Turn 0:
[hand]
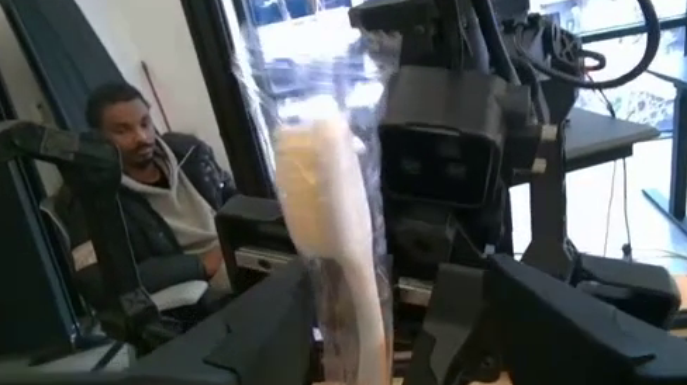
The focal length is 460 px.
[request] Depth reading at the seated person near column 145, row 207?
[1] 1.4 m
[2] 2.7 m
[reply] 1
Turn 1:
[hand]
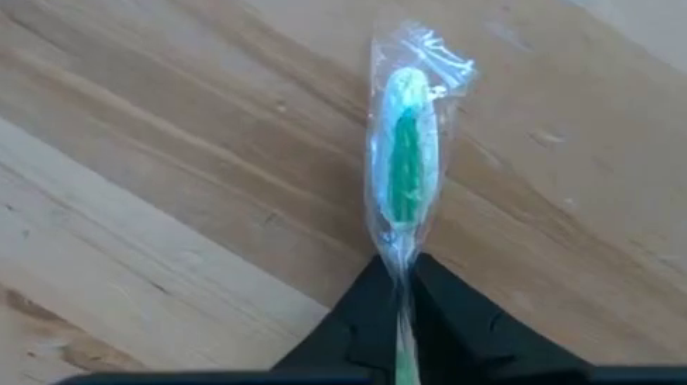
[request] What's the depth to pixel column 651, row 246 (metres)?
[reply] 0.1 m
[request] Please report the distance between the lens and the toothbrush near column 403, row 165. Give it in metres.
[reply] 0.1 m
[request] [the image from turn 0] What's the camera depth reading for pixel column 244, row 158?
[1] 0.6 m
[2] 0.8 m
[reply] 1
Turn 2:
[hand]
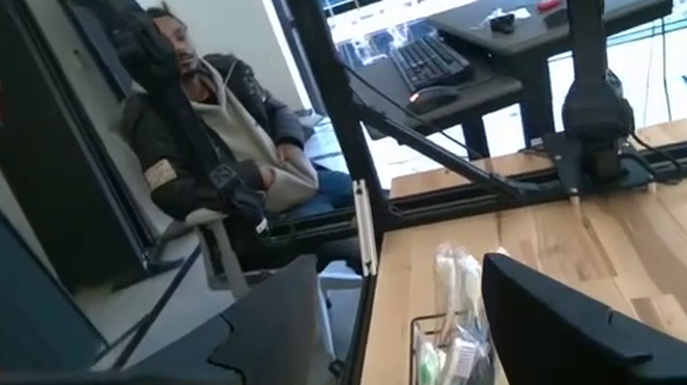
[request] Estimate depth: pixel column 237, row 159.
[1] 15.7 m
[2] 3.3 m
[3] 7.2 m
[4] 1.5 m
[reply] 4
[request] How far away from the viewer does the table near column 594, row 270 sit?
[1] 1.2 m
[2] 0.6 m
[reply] 2
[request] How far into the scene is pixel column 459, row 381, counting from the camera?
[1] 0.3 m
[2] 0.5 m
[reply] 1
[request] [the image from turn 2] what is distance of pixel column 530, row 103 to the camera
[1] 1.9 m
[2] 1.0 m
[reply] 2
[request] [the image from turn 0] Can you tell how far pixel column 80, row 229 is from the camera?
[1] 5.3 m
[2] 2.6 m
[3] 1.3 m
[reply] 3
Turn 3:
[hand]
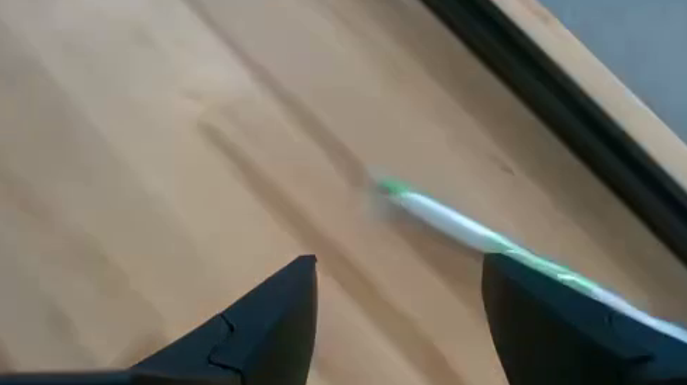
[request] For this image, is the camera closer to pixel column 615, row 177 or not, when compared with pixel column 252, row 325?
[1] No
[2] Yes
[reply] 1
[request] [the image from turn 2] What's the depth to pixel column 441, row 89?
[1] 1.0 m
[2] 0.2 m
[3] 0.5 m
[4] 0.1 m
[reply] 1
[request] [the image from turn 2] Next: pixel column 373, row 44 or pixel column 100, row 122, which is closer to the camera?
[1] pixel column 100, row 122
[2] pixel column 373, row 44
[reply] 1
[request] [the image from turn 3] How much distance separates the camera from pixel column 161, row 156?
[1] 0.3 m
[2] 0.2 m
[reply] 1
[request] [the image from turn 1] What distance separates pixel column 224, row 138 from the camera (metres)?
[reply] 0.1 m
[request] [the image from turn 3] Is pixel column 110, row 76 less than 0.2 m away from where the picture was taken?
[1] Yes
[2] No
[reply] 2
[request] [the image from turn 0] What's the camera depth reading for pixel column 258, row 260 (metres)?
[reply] 0.2 m
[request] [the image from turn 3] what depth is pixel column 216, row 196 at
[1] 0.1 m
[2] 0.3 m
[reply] 2
